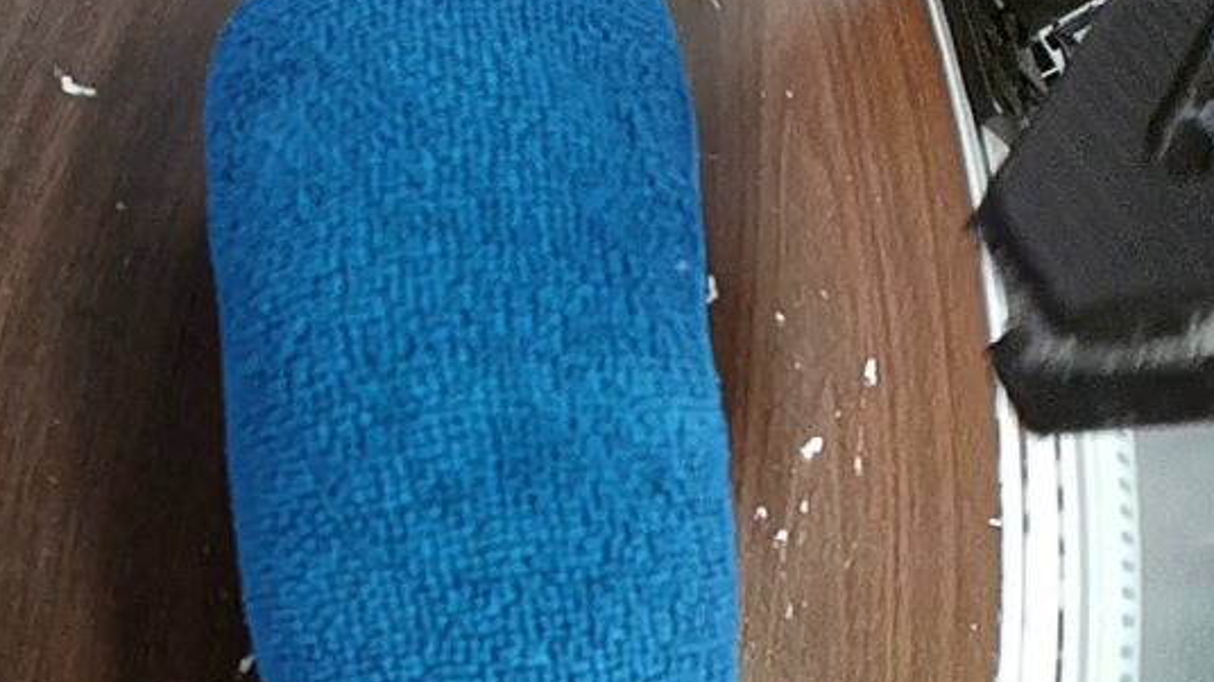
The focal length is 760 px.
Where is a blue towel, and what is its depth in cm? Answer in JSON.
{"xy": [479, 431], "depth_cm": 5.8}
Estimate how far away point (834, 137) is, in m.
0.19
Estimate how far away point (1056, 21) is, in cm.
26.0
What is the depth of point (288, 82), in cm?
6.2
